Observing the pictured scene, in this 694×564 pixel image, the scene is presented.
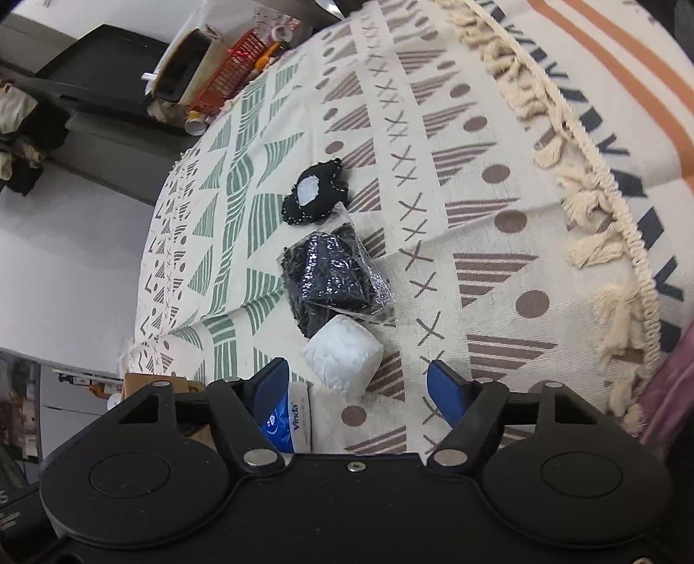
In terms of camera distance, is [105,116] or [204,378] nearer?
[204,378]

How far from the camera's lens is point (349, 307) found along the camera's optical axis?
0.188 m

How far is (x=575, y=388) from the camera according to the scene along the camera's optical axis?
0.118m

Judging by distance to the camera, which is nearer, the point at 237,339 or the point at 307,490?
the point at 307,490

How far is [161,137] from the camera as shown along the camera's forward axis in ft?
2.145

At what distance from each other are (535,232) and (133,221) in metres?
1.763

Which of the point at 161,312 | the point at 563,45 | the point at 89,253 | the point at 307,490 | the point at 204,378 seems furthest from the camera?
the point at 89,253

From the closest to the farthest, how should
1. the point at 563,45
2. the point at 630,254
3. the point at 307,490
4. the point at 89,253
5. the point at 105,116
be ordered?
the point at 307,490
the point at 630,254
the point at 563,45
the point at 105,116
the point at 89,253

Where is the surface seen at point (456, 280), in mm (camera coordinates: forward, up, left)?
(174, 3, -55)

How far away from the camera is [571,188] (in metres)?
0.137

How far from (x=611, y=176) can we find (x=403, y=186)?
0.455ft

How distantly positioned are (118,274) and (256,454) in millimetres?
1631

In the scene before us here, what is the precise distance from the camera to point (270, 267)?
0.273m

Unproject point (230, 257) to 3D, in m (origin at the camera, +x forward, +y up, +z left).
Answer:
(0.341, 0.032, 0.140)

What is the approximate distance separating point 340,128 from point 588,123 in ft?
0.687

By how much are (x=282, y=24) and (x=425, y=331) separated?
690 mm

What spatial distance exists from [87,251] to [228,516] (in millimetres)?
1654

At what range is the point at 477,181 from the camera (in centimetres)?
18.2

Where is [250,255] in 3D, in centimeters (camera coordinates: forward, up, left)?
(29.3, 2.9, 10.0)

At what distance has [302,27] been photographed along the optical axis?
501 millimetres

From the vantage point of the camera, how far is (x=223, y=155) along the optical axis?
1.446ft

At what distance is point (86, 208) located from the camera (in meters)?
1.137

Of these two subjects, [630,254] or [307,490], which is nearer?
[307,490]
